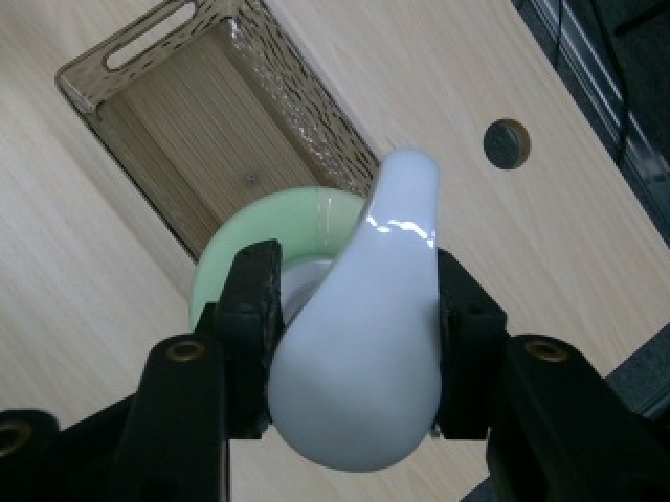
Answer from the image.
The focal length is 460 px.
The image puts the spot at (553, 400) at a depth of 6.2 cm.
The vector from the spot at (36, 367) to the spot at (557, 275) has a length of 48.6 cm.
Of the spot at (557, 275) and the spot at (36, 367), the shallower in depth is the spot at (36, 367).
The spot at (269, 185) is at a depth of 40.3 cm.
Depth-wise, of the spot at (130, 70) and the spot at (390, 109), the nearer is the spot at (130, 70).
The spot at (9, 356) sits 36.0 cm from the camera.
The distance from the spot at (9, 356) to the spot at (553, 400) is 43.0 cm.
